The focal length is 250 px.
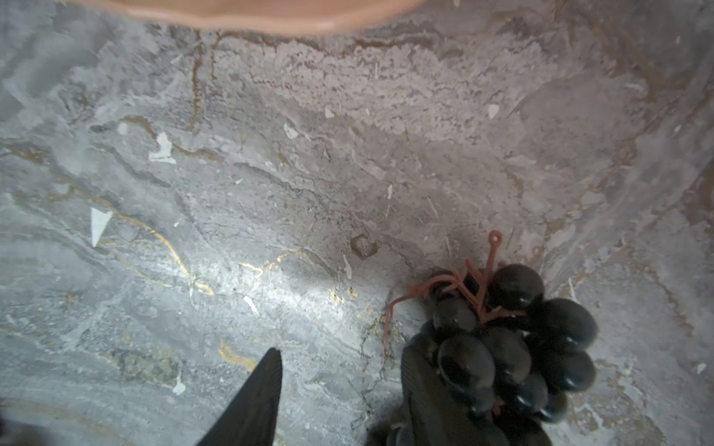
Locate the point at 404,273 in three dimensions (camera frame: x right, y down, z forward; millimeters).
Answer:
(34, 27, 132)

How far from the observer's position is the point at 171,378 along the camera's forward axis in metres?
0.141

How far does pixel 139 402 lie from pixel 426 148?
8.14 inches

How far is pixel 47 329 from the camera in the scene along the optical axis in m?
0.134

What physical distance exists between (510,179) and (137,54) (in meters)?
0.180

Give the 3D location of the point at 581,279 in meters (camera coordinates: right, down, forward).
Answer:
(0.131, 0.031, 0.135)

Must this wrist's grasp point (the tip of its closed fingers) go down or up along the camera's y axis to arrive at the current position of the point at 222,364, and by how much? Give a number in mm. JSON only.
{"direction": "down", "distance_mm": 27}

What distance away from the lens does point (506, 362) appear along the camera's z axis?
89 millimetres

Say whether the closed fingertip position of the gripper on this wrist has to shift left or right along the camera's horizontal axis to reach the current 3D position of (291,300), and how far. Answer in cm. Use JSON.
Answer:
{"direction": "left", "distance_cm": 2.5}

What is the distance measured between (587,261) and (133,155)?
0.770 ft

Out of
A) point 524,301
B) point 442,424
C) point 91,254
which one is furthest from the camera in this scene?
point 91,254

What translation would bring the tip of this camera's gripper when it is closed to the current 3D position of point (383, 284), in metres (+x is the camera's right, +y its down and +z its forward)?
(0.024, -0.017, 0.038)

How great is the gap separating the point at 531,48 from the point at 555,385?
0.436ft

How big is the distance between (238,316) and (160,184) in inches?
2.91

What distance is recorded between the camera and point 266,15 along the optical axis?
10.6cm

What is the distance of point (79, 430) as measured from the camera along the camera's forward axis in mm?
148

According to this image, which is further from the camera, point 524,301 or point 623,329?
point 623,329

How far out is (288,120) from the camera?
4.54 inches

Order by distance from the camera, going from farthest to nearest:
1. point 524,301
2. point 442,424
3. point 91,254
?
1. point 91,254
2. point 524,301
3. point 442,424

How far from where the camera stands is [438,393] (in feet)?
0.226

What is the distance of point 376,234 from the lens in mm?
127

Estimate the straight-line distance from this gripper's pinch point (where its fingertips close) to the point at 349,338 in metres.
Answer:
0.047

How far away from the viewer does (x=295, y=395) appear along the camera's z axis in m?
0.146

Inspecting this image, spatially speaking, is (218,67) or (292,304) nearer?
(218,67)

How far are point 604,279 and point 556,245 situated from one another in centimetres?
3.5

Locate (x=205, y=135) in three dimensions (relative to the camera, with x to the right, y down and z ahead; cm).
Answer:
(-6.2, -3.6, 11.6)

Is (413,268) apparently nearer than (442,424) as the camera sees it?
No
